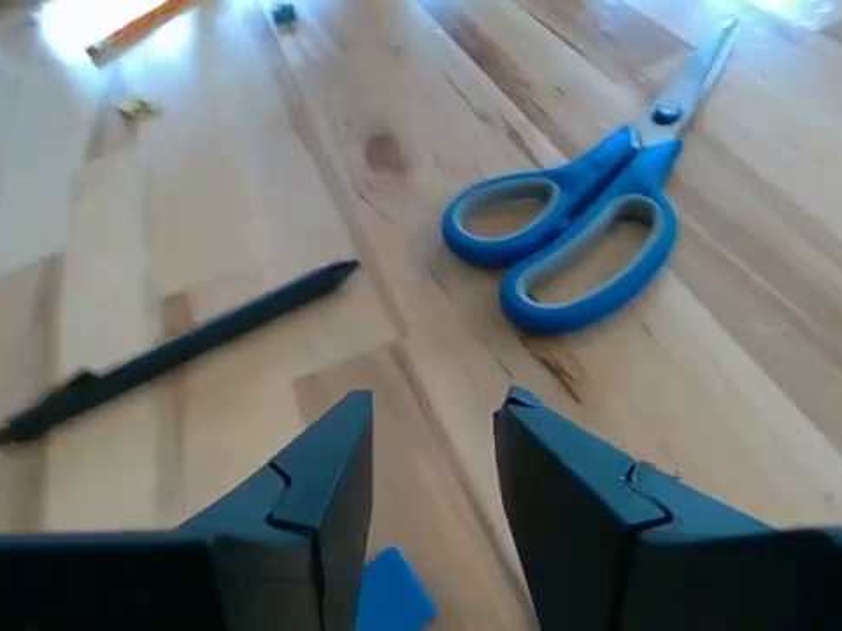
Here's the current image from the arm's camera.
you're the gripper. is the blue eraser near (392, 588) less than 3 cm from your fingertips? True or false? false
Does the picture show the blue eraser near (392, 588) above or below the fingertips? below
